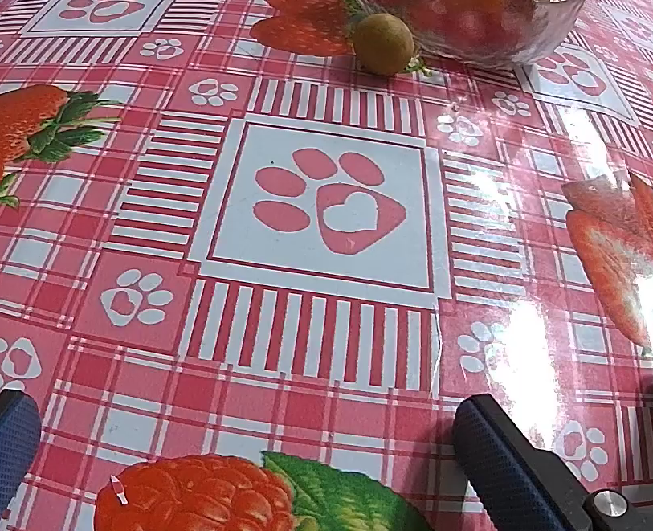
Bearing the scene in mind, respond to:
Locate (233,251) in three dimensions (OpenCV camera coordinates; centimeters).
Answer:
(-2.6, -0.4, 13.9)

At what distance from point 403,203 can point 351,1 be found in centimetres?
15.0

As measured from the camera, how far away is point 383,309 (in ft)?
0.443

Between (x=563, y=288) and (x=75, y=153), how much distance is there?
0.559 feet

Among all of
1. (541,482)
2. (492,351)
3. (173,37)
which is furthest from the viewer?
(173,37)

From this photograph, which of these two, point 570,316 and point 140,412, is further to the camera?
point 570,316

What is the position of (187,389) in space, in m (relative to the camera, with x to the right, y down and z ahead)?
(-0.033, 0.030, 0.114)

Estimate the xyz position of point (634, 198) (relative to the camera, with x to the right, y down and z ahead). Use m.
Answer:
(0.133, -0.027, 0.181)

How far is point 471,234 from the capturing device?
15.6 cm

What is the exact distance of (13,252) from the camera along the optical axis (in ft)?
0.417

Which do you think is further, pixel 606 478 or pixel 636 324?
pixel 636 324

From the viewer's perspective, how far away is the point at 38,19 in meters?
0.207

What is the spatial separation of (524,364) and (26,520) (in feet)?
0.441

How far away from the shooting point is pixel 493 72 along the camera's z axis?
22.0 cm

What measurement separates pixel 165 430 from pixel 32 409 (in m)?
0.032

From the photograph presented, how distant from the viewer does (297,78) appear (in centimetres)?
19.3

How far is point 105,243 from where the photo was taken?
0.134 m

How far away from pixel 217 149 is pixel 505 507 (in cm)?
13.7

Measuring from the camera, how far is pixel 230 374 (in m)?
0.118

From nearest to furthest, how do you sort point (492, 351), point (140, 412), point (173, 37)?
point (140, 412), point (492, 351), point (173, 37)

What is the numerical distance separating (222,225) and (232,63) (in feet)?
0.289

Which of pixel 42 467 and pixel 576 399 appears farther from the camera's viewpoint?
pixel 576 399

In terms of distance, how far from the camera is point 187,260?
0.135 meters
